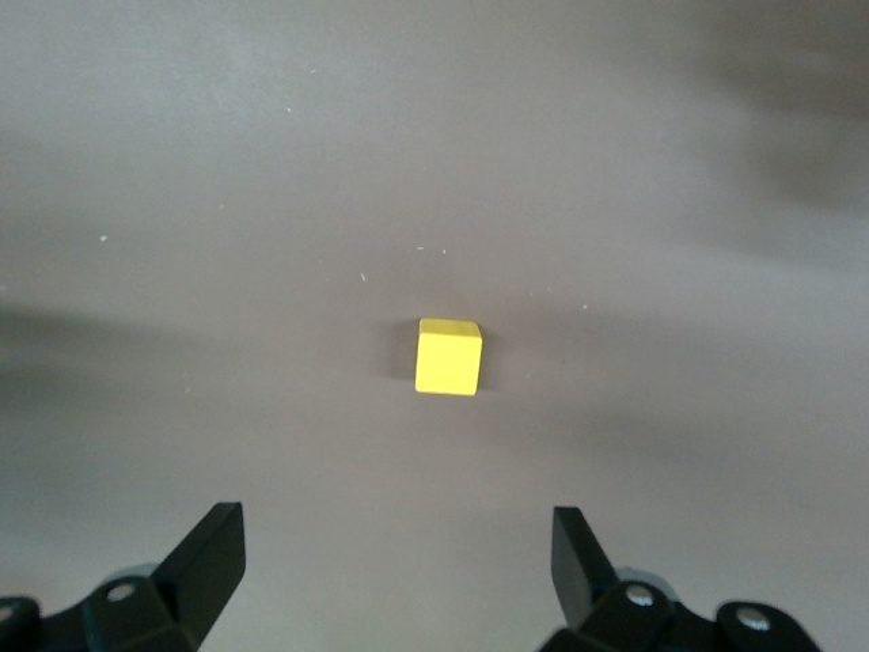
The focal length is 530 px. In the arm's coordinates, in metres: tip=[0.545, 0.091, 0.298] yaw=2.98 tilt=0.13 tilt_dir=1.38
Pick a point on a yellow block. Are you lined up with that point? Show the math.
Yellow block: pixel (451, 345)
Where the gripper would land: (423, 313)
Gap right in the image ≈ 0.023 m
Gap up in the image ≈ -0.016 m
Image right, in the arm's axes = (cos(yaw), sin(yaw)) = (cos(2.98), sin(2.98)) = (-0.987, 0.161)
Image up, in the arm's axes = (-sin(yaw), cos(yaw)) = (-0.161, -0.987)
Move = gap right × image right + gap up × image up = 0.023 × (-0.987, 0.161) + (-0.016) × (-0.161, -0.987) = (-0.020, 0.019) m
Target = tip + move = (0.545, 0.091) + (-0.020, 0.019) = (0.525, 0.110) m
Distance to move = √((-0.020)² + 0.019²) = 0.028 m
Lined up (within 0.02 m)? 0.028 ≥ 0.02, so no
